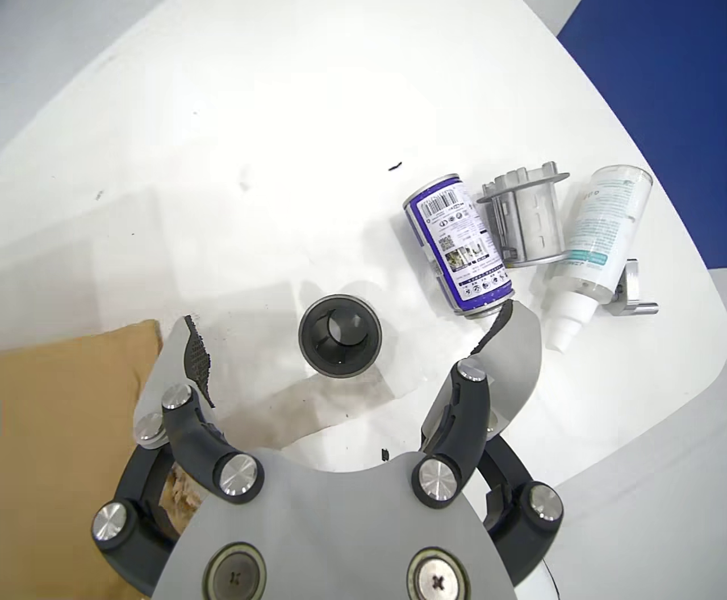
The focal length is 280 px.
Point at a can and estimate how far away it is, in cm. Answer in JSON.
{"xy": [458, 244], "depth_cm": 18.0}
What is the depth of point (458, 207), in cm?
17.8
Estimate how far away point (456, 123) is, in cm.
22.3
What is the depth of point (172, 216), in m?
0.258
